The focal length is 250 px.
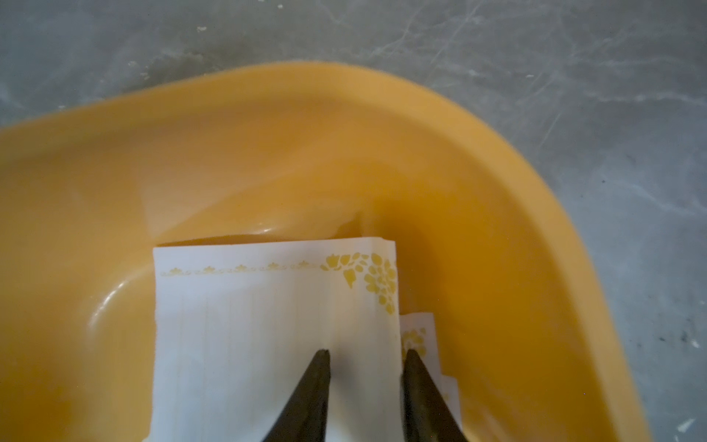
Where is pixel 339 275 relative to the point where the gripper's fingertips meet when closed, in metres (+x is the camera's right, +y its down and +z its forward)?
(-0.010, -0.030, 0.008)

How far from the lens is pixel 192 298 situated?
10.3cm

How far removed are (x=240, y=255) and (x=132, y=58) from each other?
3.80 inches

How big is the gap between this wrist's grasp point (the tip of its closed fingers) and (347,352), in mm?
8

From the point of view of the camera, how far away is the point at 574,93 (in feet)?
0.379

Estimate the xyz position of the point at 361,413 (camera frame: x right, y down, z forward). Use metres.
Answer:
(0.000, 0.068, 0.095)

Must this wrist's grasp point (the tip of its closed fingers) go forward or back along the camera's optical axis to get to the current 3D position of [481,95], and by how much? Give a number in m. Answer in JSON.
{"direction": "forward", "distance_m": 0.019}

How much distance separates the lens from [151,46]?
0.367 feet

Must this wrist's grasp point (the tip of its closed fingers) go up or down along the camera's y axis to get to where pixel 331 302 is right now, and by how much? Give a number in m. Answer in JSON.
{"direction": "up", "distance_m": 0.020}

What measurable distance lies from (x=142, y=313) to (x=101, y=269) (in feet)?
0.073

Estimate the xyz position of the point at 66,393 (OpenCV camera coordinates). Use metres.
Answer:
(-0.107, 0.057, 0.090)

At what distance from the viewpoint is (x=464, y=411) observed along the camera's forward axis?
0.094m

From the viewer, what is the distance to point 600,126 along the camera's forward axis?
11.5 cm

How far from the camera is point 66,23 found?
0.112 meters

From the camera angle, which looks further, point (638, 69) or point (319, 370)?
point (638, 69)

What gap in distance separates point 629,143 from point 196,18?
206 mm

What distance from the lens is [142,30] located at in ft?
0.369

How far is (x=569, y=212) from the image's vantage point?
0.111 m

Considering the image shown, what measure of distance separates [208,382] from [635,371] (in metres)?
0.180

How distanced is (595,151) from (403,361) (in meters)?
0.122

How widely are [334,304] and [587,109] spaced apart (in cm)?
14.1

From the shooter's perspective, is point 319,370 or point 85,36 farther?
point 85,36

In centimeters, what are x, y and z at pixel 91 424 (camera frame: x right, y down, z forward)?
(-10.1, 7.0, 9.3)

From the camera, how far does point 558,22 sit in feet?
0.388
